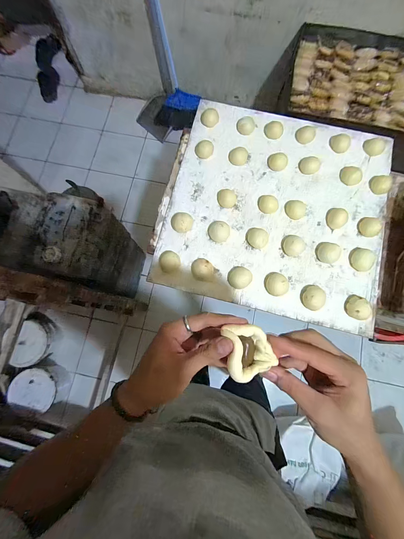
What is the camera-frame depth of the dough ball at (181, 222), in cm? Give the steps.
Opposite edges: (170, 222), (193, 222)
Actual size across the view ≈ 5.9 cm
Size in the image = 193 - 170 = 23 px
Focal length ≈ 250 px
Depth = focal length × actual size / size in the image = 250 × 5.9 / 23 = 64.1 cm
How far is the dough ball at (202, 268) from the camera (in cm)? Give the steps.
Opposite edges: (191, 269), (214, 270)
Actual size across the view ≈ 5.9 cm
Size in the image = √((214 - 191)² + (270 - 269)²) = 23 px
Depth = focal length × actual size / size in the image = 250 × 5.9 / 23 = 64.1 cm
